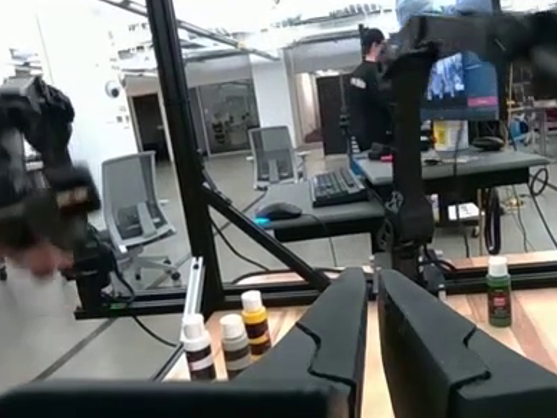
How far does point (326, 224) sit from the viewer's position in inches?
47.38

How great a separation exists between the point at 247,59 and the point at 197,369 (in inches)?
195.14

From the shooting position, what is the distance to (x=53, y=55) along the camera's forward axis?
3711 mm

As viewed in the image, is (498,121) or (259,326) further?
(498,121)

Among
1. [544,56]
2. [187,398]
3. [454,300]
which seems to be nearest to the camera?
[187,398]

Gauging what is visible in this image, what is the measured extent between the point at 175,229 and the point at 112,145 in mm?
892

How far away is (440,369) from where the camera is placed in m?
0.062

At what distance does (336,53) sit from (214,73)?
1365mm

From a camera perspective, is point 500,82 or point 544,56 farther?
point 500,82

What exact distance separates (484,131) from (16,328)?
10.433 ft

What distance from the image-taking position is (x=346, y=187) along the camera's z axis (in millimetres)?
1394

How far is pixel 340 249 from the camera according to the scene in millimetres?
1245

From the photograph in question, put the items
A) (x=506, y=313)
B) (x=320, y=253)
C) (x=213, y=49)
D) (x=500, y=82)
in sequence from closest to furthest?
(x=506, y=313) → (x=500, y=82) → (x=320, y=253) → (x=213, y=49)

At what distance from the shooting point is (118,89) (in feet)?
13.007

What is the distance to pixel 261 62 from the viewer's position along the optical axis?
5208 mm

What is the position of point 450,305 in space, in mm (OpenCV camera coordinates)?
(290, 162, 763)

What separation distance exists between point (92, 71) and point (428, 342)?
4.208 meters

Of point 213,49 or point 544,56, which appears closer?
point 544,56

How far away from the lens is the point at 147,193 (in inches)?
141.72

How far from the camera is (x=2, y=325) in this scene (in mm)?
3387

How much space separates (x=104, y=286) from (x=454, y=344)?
3.176 ft

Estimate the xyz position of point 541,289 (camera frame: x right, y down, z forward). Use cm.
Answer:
(45.2, 13.8, 75.8)

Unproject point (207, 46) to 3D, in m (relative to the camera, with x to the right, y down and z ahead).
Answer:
(-0.755, -1.768, 5.213)
